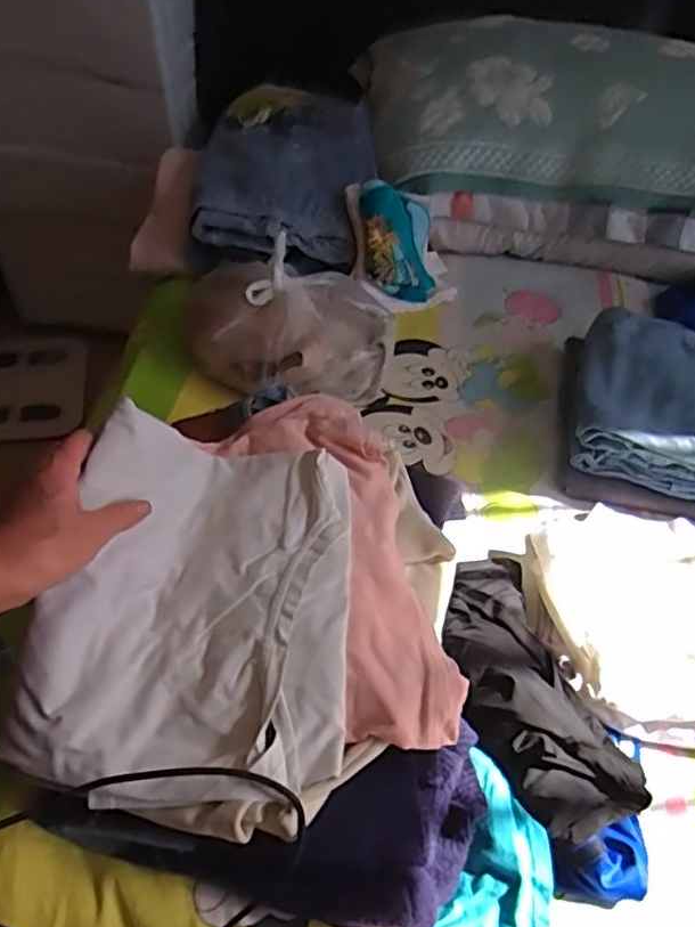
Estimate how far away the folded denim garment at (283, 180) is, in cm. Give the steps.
Edges: (301, 90), (302, 272)
Real size: about 26.3 cm
Apparent size = sqrt((302 - 301)^2 + (272 - 90)^2) = 182 px
Focal length: about 700 px
Distance = focal length * real size / apparent size = 700 * 26.3 / 182 = 101.2 cm
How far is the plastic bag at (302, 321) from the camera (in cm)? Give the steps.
Edges: (187, 319), (393, 319)
Real size: about 25.3 cm
Apparent size = 393 - 187 = 206 px
Distance = focal length * real size / apparent size = 700 * 25.3 / 206 = 86.0 cm
